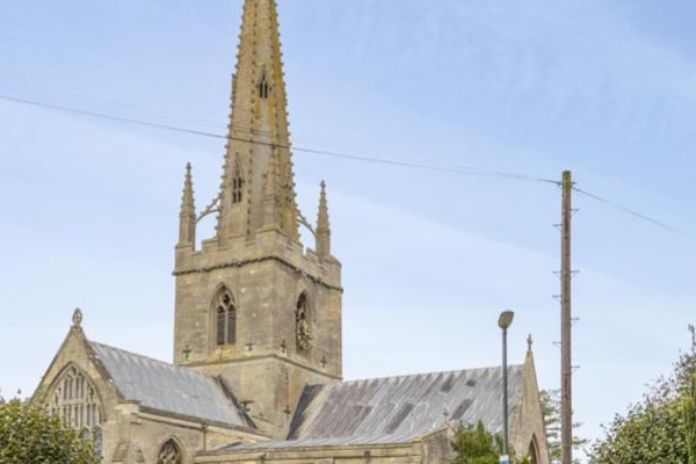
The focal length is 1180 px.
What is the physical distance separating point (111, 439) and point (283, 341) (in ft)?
42.3

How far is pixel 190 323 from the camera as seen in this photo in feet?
201

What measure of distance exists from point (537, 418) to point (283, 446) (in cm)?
1260

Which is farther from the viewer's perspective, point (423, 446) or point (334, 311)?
point (334, 311)

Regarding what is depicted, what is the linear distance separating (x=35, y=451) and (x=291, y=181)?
1318 inches

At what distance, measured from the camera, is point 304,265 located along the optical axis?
6218cm

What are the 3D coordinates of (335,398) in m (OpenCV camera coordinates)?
(-0.61, 8.30, 58.95)

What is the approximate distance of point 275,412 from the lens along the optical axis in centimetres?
5791

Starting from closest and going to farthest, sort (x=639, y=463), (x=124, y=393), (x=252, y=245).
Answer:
(x=639, y=463)
(x=124, y=393)
(x=252, y=245)

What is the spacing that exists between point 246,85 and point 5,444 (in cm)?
3434

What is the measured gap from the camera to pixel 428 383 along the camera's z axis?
56.2 m

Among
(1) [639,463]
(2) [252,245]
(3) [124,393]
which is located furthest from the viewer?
(2) [252,245]

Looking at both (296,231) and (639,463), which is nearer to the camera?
(639,463)

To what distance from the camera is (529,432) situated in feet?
175

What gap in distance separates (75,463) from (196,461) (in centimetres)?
1849

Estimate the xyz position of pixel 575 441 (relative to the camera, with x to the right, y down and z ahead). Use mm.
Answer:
(13678, 12625, 72240)

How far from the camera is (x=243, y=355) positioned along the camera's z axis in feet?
194

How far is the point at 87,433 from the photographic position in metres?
49.2

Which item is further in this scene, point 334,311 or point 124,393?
point 334,311

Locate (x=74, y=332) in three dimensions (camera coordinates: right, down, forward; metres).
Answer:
(-12.09, 4.44, 51.65)

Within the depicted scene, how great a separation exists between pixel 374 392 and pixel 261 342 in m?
6.14

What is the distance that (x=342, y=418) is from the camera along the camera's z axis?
57.1m

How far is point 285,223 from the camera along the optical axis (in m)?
62.7
